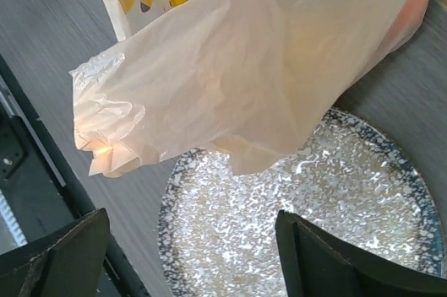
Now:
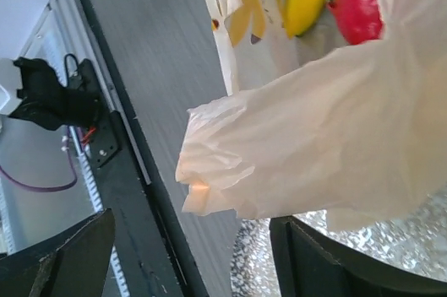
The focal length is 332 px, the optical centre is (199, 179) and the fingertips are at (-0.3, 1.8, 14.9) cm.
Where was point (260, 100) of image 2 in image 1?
[137, 48]
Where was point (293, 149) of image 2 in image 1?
[179, 85]
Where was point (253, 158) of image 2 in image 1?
[142, 101]
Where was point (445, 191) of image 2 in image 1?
[327, 133]
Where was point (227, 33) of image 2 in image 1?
out of view
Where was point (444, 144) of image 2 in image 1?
[310, 81]
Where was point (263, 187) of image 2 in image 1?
[158, 128]
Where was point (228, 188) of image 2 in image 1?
[126, 136]
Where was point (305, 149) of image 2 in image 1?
[190, 84]
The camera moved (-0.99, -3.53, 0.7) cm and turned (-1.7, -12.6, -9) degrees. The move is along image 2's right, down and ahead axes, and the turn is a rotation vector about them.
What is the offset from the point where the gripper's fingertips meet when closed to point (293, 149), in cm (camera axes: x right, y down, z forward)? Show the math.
In image 1: (179, 85)
Lens distortion: small
Without the rotation = (179, 85) rotated by (1.7, 12.6, 9) degrees = (269, 76)
Disparity in y = 76 - 149 = -73 px
Pixels from centre = 76 - 179 = -103 px
Depth = (focal length * move down - pixels from centre * move ahead) / disparity = (332 * (-3.53) - (-103) * 0.7) / (-73) = (-1171.96 - (-72.1)) / (-73) = -1099.86 / (-73) = 15.1 cm
Right of the camera = (x - centre x) * depth / focal length = (293 - 199) * 15.1 / 332 = 4.3 cm
Down from the camera = (y - centre y) * depth / focal length = (149 - 179) * 15.1 / 332 = -1.4 cm
From the fingertips = (right, down, depth) - fingertips = (4.3, -1.4, 15.1) - (-0.3, 1.8, 14.9) = (4.6, -3.2, 0.2) cm
Between the fingers? no
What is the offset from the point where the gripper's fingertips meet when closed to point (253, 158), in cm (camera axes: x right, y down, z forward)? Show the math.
In image 1: (142, 101)
Lens distortion: small
Without the rotation = (142, 101) rotated by (1.7, 12.6, 9) degrees = (229, 89)
Disparity in y = 89 - 158 = -69 px
Pixels from centre = 89 - 179 = -90 px
Depth = (focal length * move down - pixels from centre * move ahead) / disparity = (332 * (-3.53) - (-90) * 0.7) / (-69) = (-1171.96 - (-63)) / (-69) = -1108.96 / (-69) = 16.1 cm
Right of the camera = (x - centre x) * depth / focal length = (253 - 199) * 16.1 / 332 = 2.6 cm
Down from the camera = (y - centre y) * depth / focal length = (158 - 179) * 16.1 / 332 = -1.0 cm
From the fingertips = (right, down, depth) - fingertips = (2.6, -1.0, 16.1) - (-0.3, 1.8, 14.9) = (2.9, -2.8, 1.2) cm
Between the fingers? no
